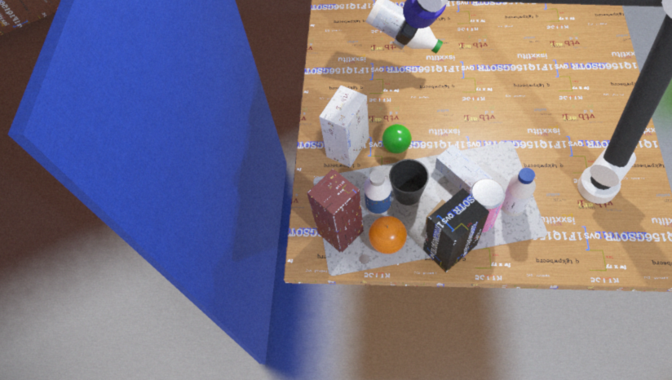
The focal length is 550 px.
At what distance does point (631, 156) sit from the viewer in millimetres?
1065

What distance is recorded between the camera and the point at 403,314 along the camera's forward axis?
202.1cm

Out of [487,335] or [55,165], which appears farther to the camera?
[487,335]

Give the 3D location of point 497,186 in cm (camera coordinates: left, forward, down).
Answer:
(-31.2, 105.6, -0.7)

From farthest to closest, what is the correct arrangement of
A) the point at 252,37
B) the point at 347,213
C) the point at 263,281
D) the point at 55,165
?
the point at 252,37 > the point at 263,281 > the point at 347,213 > the point at 55,165

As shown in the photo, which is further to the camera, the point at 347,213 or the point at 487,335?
the point at 487,335

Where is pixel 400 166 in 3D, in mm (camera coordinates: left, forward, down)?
(-136, 1161, -49)

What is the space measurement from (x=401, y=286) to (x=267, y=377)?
0.593 meters

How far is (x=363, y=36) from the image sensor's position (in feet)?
4.696

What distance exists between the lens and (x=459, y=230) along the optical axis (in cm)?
97.7

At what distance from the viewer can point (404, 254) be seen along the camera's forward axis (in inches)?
44.70

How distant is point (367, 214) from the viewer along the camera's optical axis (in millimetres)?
1186

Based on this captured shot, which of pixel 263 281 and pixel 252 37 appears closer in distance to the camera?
pixel 263 281

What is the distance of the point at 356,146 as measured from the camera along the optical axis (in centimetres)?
122.4

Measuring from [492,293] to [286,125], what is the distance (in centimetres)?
114.1

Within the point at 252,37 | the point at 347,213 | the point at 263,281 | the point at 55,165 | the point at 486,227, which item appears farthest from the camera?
the point at 252,37

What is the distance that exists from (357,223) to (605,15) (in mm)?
873

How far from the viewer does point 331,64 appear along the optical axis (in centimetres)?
139.6

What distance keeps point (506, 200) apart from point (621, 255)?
0.250 metres

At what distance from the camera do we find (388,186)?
3.624 ft

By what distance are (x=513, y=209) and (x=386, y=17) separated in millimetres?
496

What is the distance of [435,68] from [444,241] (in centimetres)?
53.8

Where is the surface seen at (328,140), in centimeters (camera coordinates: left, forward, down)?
(1.7, 119.3, -10.8)
